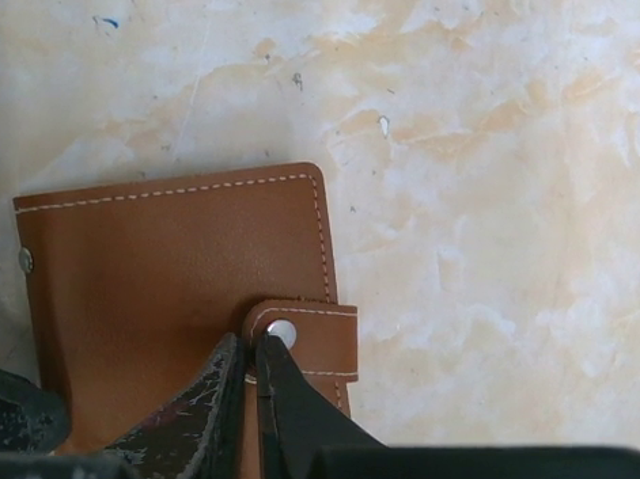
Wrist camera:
Comparing the spot at pixel <502, 372> and the spot at pixel <121, 414>, the smaller distance from the camera belongs to the spot at pixel <121, 414>.
For the spot at pixel <132, 390> versus the spot at pixel <394, 307>, closer to the camera is the spot at pixel <132, 390>.
Seen from the camera, the spot at pixel <22, 22> lies at a depth of 14.5 centimeters.
The spot at pixel <109, 155> has a depth from the camera of 15.4 centimeters.
Measured point to point, the spot at pixel <502, 372> and the spot at pixel <132, 390> are 12.4 centimeters apart.
The camera is separated from the spot at pixel <313, 312> by 15.8 centimeters.
